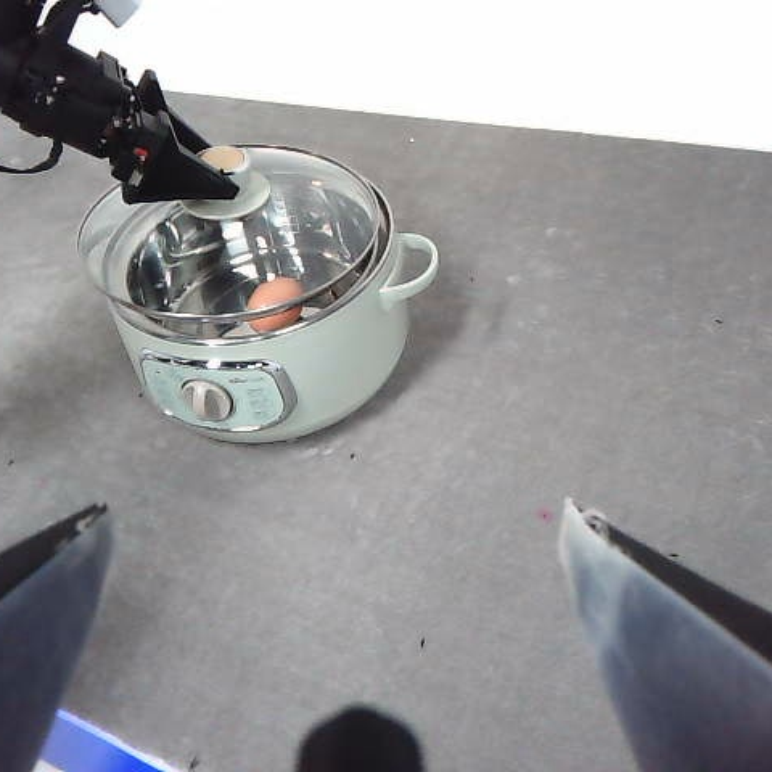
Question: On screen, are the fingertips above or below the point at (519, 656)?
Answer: above

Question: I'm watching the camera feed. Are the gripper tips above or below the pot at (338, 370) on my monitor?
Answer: below

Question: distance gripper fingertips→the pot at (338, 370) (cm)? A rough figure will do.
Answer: 41 centimetres

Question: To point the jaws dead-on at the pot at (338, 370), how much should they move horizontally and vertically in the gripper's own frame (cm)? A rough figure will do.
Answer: left 1 centimetre, then down 11 centimetres

